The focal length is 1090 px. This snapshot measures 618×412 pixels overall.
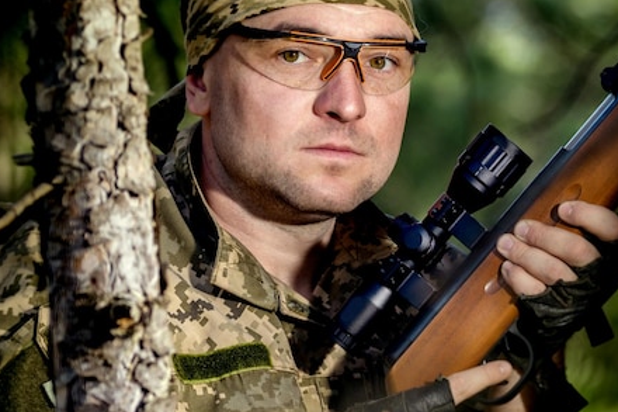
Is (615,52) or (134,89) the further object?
(615,52)

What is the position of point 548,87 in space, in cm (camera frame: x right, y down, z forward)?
(107, -53, 484)

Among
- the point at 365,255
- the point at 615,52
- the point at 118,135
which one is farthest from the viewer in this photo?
the point at 615,52

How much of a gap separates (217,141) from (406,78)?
0.54 m

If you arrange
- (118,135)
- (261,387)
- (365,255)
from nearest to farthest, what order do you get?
(118,135) → (261,387) → (365,255)

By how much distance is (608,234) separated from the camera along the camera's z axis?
2.67 meters

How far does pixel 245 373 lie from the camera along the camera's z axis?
8.76 ft

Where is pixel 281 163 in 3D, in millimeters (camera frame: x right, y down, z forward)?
(-71, -109, 2809)

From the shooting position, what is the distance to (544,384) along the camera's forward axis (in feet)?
9.68

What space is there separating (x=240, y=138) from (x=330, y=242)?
48 cm

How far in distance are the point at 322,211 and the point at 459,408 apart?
0.73 meters

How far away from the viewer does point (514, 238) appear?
8.96ft

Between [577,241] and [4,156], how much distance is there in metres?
1.99

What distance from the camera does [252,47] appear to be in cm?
285

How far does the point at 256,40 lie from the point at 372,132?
1.28ft

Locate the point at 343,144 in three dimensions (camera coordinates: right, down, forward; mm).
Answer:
(89, -159, 2805)

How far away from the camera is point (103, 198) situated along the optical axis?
66.5 inches

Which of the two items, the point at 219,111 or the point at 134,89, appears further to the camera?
the point at 219,111

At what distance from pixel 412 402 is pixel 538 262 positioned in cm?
48

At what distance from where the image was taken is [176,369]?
102 inches

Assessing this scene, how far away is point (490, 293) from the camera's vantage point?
2.75 metres

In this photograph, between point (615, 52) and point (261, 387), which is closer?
point (261, 387)

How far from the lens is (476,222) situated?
2.84 meters
